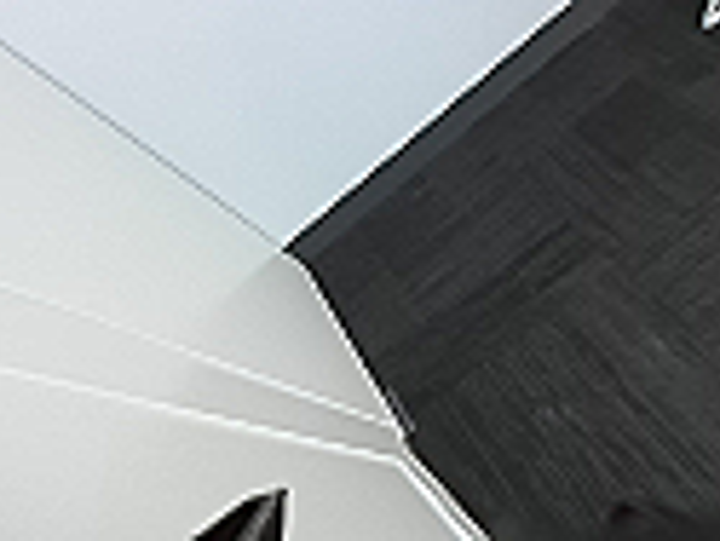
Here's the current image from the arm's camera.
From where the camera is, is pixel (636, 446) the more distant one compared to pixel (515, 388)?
No.
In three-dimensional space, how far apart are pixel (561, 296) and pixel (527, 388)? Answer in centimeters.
19.8 cm.
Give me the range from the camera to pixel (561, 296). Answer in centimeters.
100.8 cm.
